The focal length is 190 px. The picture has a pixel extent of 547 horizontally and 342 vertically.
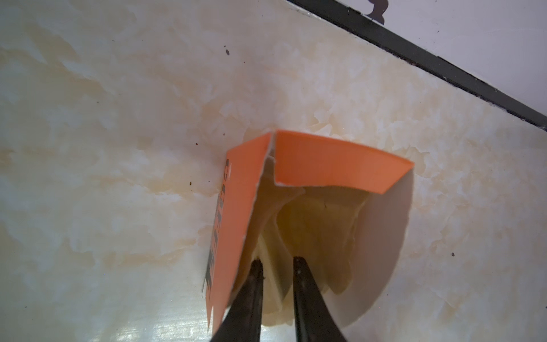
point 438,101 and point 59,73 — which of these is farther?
point 438,101

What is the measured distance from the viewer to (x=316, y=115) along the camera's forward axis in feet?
0.600

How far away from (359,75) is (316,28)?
2.43 inches

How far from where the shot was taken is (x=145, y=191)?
0.138 meters

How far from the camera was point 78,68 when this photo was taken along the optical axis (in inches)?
4.87

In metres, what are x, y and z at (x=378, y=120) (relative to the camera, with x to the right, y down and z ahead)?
(0.110, -0.043, 0.207)

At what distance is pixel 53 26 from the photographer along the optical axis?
0.119m

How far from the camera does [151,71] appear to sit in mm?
137

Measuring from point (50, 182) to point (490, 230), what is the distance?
49.5 centimetres

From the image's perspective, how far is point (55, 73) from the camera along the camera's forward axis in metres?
0.120

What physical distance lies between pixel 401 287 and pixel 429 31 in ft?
0.947

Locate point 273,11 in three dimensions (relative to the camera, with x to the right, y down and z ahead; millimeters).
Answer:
(-3, -123, 166)

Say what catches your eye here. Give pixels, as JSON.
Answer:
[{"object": "coffee filter", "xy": [320, 225]}]

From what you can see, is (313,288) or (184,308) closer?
(313,288)

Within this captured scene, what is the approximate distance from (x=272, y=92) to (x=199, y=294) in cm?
16.6

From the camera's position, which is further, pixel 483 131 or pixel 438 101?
pixel 483 131

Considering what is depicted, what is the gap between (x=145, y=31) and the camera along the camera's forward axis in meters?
0.135

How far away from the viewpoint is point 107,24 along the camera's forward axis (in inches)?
5.04
